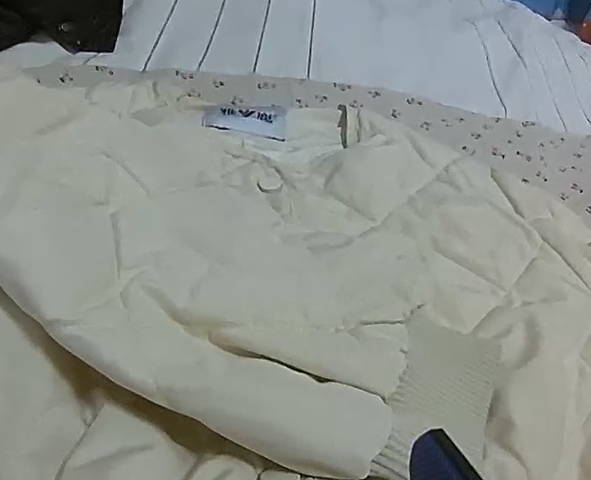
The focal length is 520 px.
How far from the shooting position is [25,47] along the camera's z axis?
1.371ft

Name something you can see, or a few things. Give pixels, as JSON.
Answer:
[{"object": "cream quilted jacket", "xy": [160, 268]}, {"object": "striped white pillow", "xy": [364, 22]}]

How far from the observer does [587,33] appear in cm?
86.4

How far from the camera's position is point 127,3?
1.790 feet

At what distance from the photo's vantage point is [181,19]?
568mm

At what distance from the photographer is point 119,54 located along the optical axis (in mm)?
493

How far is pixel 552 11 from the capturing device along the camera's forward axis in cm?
82.3

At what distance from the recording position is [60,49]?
0.441m
